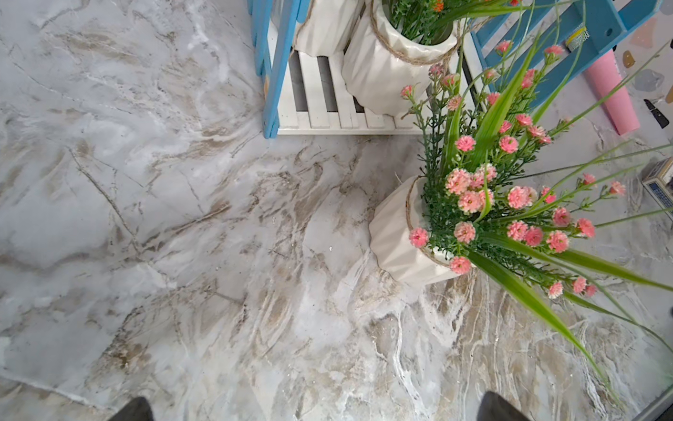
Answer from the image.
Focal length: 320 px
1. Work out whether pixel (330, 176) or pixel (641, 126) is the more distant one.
pixel (641, 126)
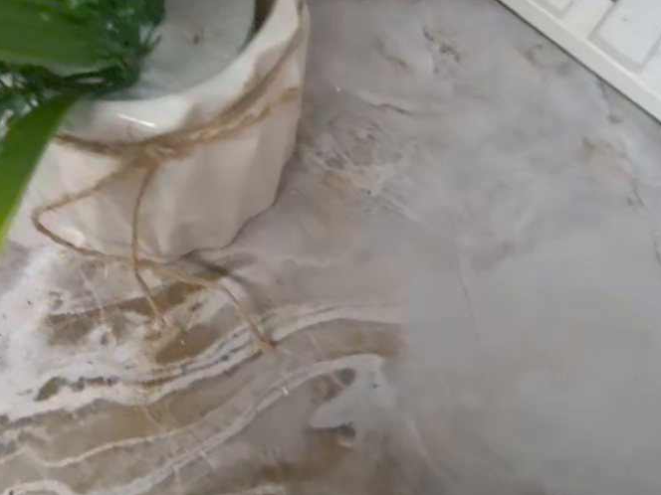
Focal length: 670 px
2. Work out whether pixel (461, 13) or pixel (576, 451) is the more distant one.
pixel (461, 13)
